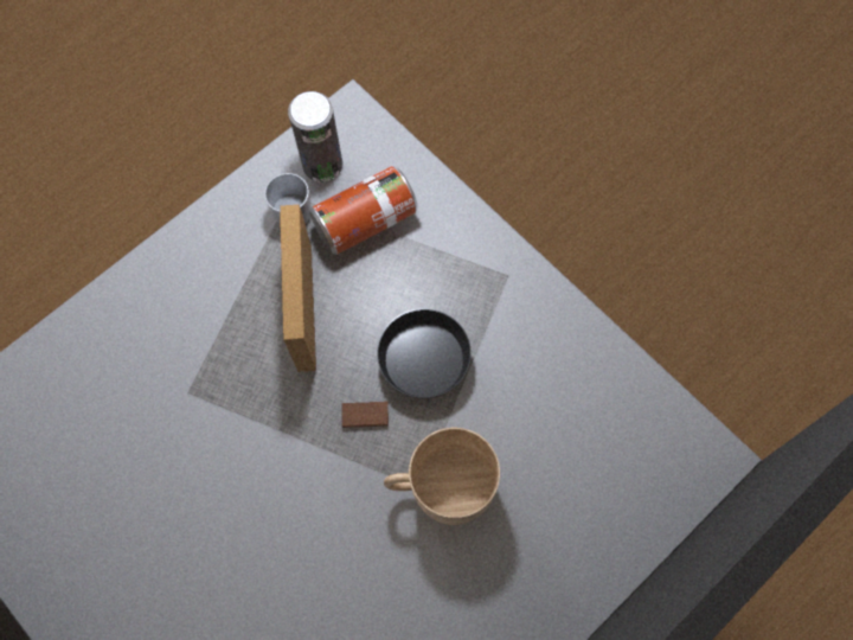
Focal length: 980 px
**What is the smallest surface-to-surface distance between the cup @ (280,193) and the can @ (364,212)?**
Approximately 5 mm.

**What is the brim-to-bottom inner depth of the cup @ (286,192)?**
Approximately 47 mm.

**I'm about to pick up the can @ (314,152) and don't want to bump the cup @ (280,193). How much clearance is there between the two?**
Approximately 25 mm.

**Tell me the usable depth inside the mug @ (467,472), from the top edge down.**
Approximately 75 mm.

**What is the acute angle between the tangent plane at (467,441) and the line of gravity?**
Approximately 3°.

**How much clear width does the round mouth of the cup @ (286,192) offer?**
Approximately 52 mm.

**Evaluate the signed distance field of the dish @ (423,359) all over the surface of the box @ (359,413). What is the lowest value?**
Approximately 18 mm.

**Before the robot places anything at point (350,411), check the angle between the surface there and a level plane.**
Approximately 0°.

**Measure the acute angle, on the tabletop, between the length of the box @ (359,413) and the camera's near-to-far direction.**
Approximately 90°.

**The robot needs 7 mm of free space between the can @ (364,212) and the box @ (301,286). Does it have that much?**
Yes.

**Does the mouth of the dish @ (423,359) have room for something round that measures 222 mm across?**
No.

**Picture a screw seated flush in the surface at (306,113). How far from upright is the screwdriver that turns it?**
Approximately 0°.

